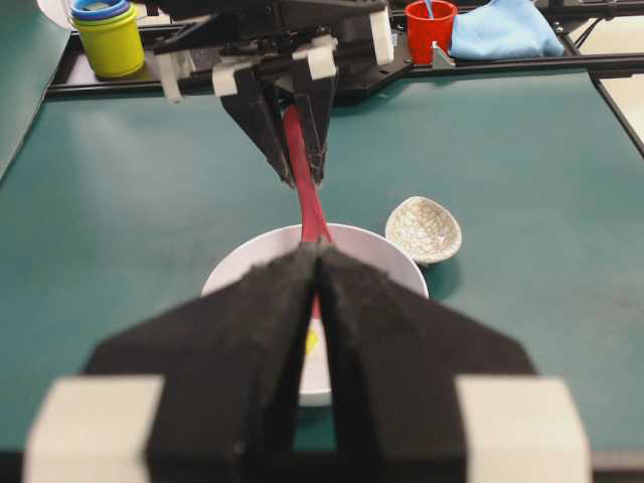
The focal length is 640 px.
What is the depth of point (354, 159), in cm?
64.0
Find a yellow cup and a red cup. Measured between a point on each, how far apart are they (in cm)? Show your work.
Yellow cup: at (109, 43), depth ≈ 77.0 cm
Red cup: at (431, 28), depth ≈ 75.0 cm
Offset across the image ≈ 38.5 cm
Depth offset = 77.0 - 75.0 = 2.0 cm
Total distance = √(offset across the image² + depth offset²) = √(38.5² + 2.0²) = 38.6 cm
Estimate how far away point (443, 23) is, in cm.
74.8
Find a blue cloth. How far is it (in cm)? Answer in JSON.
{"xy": [503, 32], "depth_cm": 78.8}
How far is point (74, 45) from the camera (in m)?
0.878
